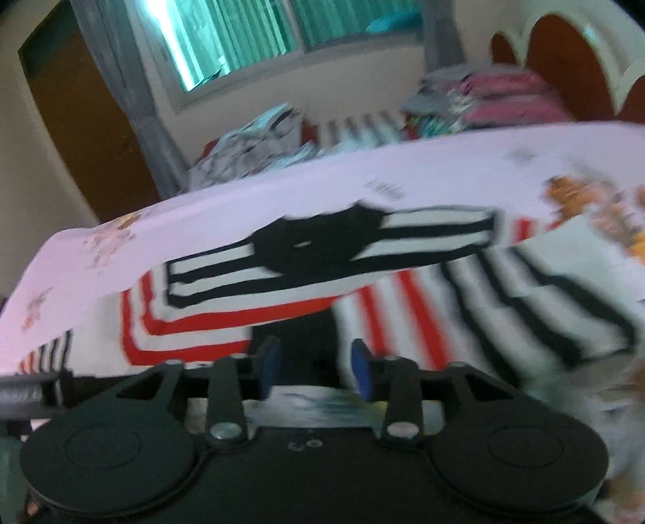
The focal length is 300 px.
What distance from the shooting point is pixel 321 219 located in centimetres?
35.3

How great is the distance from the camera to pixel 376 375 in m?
0.09

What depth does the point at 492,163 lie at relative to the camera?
35.2cm

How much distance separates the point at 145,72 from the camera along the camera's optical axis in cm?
132.2

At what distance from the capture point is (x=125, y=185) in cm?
183.3

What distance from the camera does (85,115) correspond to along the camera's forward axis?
4.676 feet

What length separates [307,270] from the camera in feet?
0.99

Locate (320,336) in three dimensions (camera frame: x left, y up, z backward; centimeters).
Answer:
(-0.2, -4.8, -23.3)

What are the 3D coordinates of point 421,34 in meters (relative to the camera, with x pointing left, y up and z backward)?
(-0.592, 1.385, -1.231)

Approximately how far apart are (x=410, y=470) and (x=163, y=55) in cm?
211.5

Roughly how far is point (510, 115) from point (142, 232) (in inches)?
40.02

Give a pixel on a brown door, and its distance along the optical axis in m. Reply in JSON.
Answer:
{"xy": [81, 133], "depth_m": 1.519}

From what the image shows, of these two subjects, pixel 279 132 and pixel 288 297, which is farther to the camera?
pixel 279 132

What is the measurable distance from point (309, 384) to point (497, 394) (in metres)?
0.16

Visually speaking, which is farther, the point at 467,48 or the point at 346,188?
the point at 467,48

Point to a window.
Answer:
[241,36]

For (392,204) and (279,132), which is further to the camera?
(279,132)

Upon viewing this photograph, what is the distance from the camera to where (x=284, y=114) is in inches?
51.06

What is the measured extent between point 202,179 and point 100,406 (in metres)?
1.28
